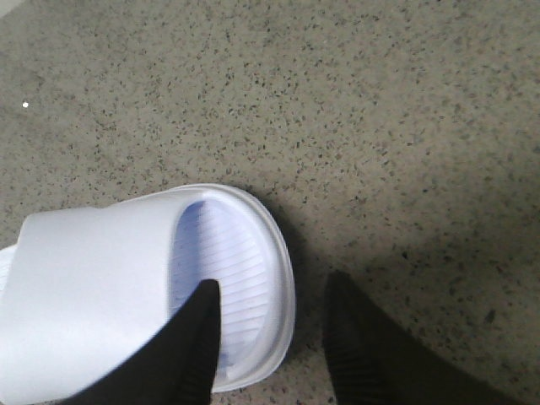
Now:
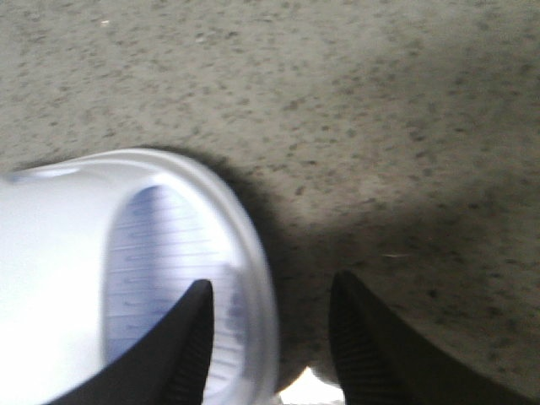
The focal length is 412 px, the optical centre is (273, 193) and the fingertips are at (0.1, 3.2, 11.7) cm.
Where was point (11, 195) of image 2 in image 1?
[97, 216]
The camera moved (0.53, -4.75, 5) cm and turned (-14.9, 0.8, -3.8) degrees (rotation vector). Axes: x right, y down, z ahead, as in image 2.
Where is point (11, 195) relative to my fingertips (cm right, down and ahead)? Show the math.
Same point in image 1: (97, 216)
Lens distortion: small
With the camera's turn undone = (97, 216) rotated by (14.9, -0.8, 3.8) degrees = (88, 95)
Parallax in y = 95 - 195 = -100 px
Pixels from centre = 95 - 193 = -98 px
Depth = (focal length * move down - pixels from centre * move ahead) / parallax = (412 * (-4.75) - (-98) * 5) / (-100) = (-1957 - (-490)) / (-100) = -1467 / (-100) = 14.7 cm
Right of the camera ~ -9.2 cm
Down from the camera ~ 0.1 cm
From the fingertips = (right, down, depth) - fingertips = (-9.2, 0.1, 14.7) - (0.1, 3.2, 11.7) = (-9.3, -3.1, 3.0) cm
Between the fingers? no
